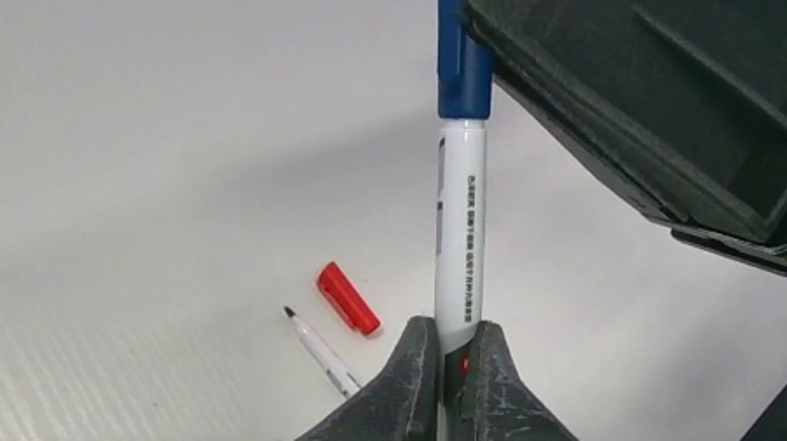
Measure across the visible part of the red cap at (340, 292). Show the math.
Physical size ≈ 4.0 cm
Edge pixels: (323, 271), (372, 332)
Size in the image = √((372 − 323)² + (332 − 271)²) = 78 px
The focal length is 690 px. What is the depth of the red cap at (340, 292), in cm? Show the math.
Distance = focal length × physical size / size in the image = 690 × 4.0 / 78 = 35.4 cm
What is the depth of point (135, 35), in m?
0.381
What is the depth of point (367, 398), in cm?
10.1
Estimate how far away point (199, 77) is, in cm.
38.7
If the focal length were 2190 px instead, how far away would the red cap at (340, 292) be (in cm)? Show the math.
Distance = focal length × physical size / size in the image = 2190 × 4.0 / 78 = 112.3 cm
